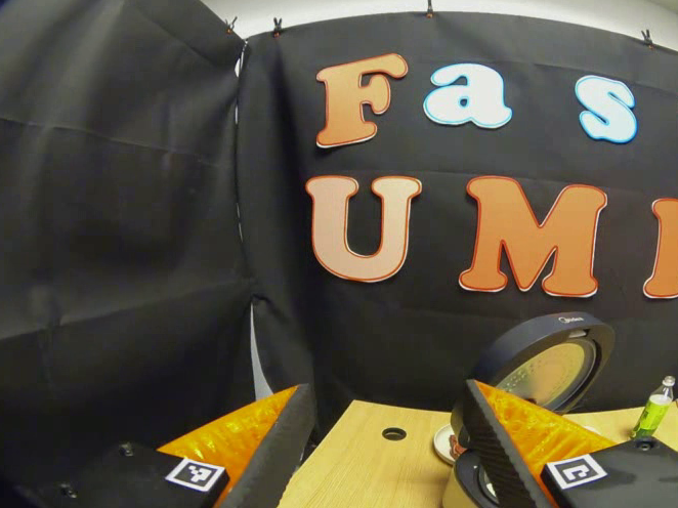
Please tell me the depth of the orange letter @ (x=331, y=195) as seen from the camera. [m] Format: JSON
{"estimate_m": 0.882}
